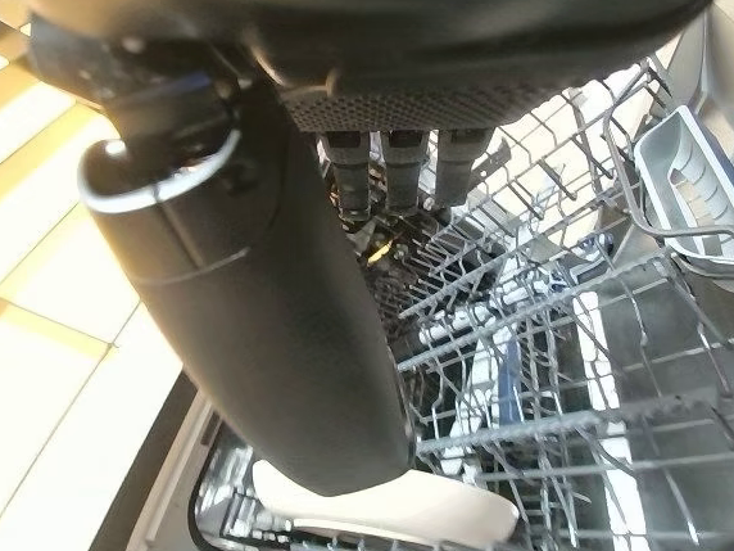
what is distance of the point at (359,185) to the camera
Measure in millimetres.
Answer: Estimated at 152 mm.
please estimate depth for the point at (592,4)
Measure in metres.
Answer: Approximately 0.045 m.
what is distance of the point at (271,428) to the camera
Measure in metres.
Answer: About 0.076 m from the camera.
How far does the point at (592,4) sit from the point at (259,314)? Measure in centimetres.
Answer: 5.8 cm
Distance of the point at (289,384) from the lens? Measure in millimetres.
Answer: Its depth is about 70 mm.
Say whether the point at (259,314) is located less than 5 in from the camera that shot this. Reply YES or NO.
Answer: YES.
